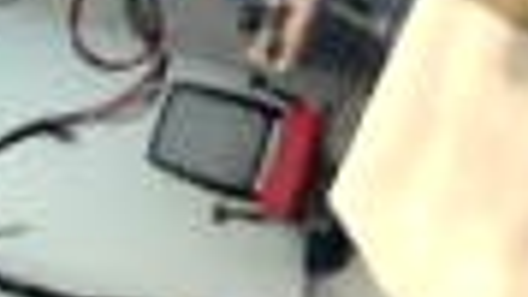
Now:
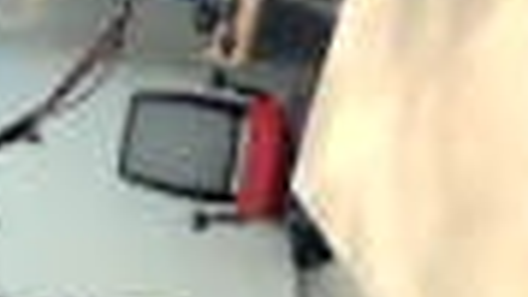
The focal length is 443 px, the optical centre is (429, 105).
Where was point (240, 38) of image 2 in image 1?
[286, 46]
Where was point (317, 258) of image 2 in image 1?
[327, 265]
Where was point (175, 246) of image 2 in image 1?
[193, 237]
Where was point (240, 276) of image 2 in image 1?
[253, 273]
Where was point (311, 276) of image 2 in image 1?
[320, 282]
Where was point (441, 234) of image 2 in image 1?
[478, 262]
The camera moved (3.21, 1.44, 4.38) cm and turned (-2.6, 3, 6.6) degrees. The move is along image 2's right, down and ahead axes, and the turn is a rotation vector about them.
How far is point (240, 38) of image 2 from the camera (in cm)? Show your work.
Match in image 1: (286, 46)
Lens distortion: too large to triangulate
Depth ~ 128.6 cm
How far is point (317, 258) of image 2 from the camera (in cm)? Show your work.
Match in image 1: (327, 265)
Lens distortion: too large to triangulate
Depth ~ 202.8 cm
